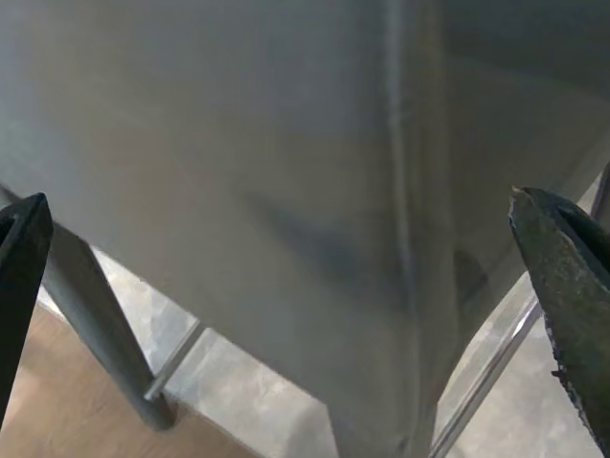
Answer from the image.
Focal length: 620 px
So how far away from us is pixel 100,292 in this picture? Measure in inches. 24.2 inches
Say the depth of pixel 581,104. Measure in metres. 0.308 metres
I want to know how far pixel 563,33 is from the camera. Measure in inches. 13.2 inches
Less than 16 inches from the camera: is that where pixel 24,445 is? no
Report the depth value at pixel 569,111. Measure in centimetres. 30.6 centimetres
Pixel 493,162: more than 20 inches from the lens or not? no
